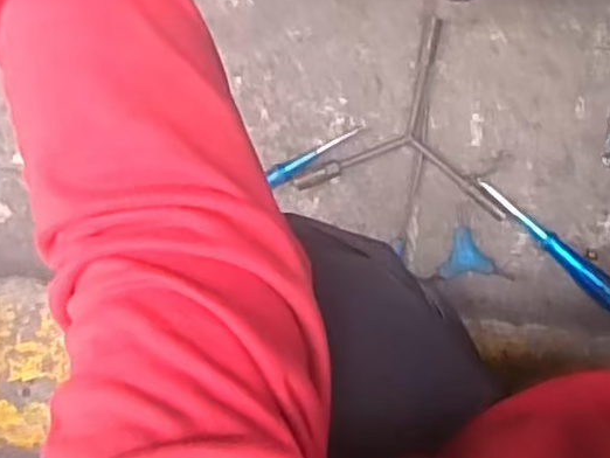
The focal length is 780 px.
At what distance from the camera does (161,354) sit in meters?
0.308

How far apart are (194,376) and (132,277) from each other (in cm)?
5.1

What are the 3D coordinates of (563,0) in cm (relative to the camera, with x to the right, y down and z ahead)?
(27.8, -24.6, 80.3)

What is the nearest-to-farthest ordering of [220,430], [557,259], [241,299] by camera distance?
[220,430]
[241,299]
[557,259]

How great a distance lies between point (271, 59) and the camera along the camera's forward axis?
2.790ft

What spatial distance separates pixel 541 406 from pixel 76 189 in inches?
12.63

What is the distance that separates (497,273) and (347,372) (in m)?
0.416

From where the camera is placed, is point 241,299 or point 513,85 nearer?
point 241,299

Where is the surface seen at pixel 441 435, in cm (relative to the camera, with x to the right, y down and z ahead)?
(8.0, 12.1, 45.6)

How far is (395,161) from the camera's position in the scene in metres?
0.829

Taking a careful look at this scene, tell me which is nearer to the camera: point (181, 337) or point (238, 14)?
point (181, 337)

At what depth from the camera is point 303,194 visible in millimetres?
845

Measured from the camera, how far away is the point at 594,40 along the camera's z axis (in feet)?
2.625

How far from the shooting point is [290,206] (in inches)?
33.22

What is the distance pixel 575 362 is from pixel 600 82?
0.299m

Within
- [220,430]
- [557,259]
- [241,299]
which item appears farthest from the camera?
[557,259]

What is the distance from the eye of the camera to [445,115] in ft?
2.688

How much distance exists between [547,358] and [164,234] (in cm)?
56.2

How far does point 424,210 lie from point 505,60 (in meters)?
0.184

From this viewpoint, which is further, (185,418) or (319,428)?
(319,428)

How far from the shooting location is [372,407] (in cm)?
43.2

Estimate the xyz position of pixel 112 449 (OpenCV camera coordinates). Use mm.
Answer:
(-67, 78, 289)

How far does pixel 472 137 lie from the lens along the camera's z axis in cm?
81.4
